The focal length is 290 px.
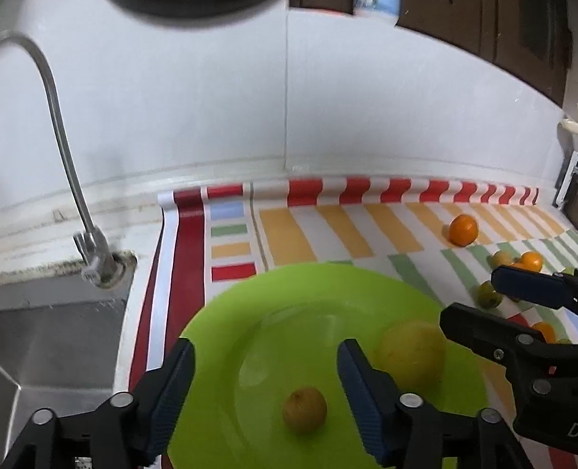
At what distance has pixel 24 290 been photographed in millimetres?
243

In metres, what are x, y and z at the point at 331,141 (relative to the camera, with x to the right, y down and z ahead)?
(0.054, -0.118, 0.355)

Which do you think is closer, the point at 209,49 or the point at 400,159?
the point at 209,49

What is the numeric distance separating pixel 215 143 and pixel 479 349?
31.9cm

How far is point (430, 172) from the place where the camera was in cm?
40.7

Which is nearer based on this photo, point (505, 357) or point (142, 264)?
point (505, 357)

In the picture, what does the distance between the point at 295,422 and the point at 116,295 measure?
0.717 feet

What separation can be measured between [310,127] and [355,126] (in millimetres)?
61

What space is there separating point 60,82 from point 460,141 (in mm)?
554

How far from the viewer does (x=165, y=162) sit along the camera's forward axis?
318mm

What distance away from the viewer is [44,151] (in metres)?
0.255

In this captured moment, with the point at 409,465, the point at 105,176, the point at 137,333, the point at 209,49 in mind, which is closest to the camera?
the point at 409,465

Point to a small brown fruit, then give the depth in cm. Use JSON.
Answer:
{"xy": [304, 410], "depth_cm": 13.9}

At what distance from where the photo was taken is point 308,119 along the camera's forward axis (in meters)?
0.332

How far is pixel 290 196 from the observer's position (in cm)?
35.9

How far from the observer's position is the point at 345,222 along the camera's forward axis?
34.8cm

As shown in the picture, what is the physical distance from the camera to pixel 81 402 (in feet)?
0.508

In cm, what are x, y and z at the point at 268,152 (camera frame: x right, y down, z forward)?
(-2.4, -10.0, 34.6)
